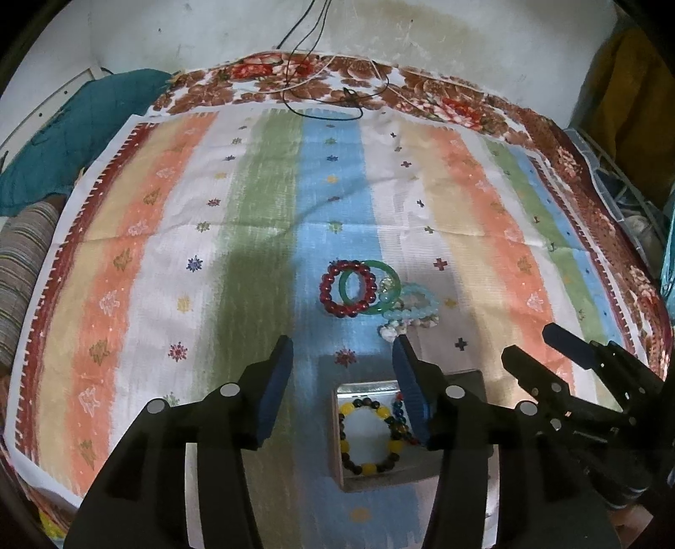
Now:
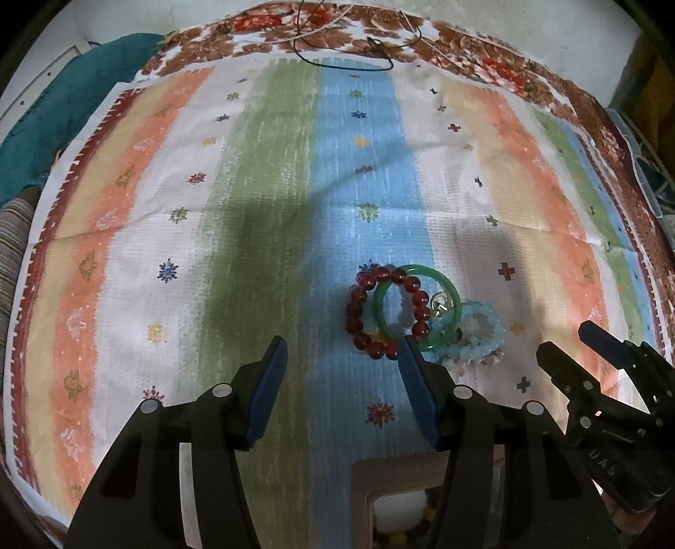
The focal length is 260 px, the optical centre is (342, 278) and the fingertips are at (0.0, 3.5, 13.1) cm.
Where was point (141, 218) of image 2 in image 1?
[170, 228]
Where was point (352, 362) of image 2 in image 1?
[324, 322]
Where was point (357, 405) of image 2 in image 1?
[328, 351]
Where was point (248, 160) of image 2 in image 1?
[251, 192]
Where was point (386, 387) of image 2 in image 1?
[348, 338]
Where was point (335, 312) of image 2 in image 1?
[313, 290]
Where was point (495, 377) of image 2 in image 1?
[433, 336]
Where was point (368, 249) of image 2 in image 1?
[335, 251]
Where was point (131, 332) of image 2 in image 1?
[163, 305]
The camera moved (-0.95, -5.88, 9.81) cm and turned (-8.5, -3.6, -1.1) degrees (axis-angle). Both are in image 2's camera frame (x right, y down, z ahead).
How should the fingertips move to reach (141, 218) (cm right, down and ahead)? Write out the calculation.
In image 1: (170, 228)
Lens distortion: too large to triangulate
Depth ~ 21.3 cm
Right of the camera ~ -21.7 cm
Down from the camera ~ -6.5 cm
From the fingertips = (right, down, depth) - fingertips = (-21.7, -6.5, 21.3) - (0.0, 3.5, 13.1) = (-21.7, -10.0, 8.2) cm
If I closed now, would that point be between the fingertips? no
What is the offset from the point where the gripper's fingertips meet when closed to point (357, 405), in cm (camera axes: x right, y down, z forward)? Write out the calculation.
In image 1: (328, 351)
Lens distortion: too large to triangulate
Depth ~ 17.7 cm
Right of the camera ~ 1.2 cm
Down from the camera ~ 9.4 cm
From the fingertips = (right, down, depth) - fingertips = (1.2, 9.4, 17.7) - (0.0, 3.5, 13.1) = (1.2, 5.9, 4.6) cm
If I closed now, would that point be between the fingertips? no
